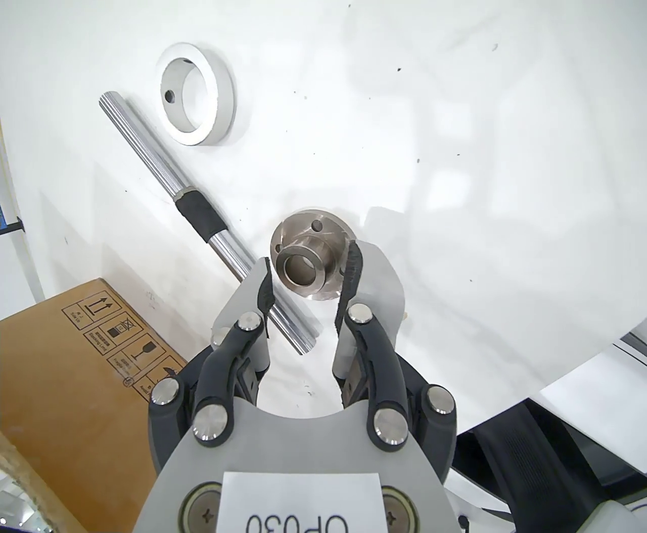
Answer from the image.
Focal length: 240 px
Q1. What is the distance between the camera and the bushing at column 309, row 261?
A. 0.13 m
B. 0.07 m
C. 0.23 m
A1. A

Q2. What is the distance between the camera and the surface at column 224, row 58?
A. 0.05 m
B. 0.08 m
C. 0.13 m
A2. C

Q3. What is the distance between the camera and the surface at column 290, row 24?
A. 0.19 m
B. 0.11 m
A3. B

Q4. What is the distance between the camera and the surface at column 115, row 49?
A. 0.23 m
B. 0.15 m
C. 0.10 m
D. 0.06 m
A4. B

Q5. What is the distance between the camera and the surface at column 468, row 414?
A. 0.05 m
B. 0.09 m
C. 0.15 m
D. 0.25 m
A5. C

